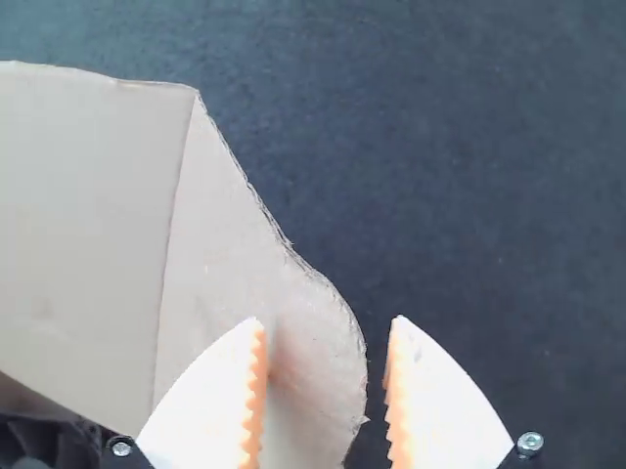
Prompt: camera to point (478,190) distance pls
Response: Approximately 12.7 inches.

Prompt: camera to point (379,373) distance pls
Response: Approximately 10.9 inches.

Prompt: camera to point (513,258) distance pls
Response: Approximately 12.0 inches.

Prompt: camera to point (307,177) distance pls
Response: Approximately 12.8 inches.

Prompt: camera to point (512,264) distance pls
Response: Approximately 12.0 inches.

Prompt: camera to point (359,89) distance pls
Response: Approximately 13.9 inches.

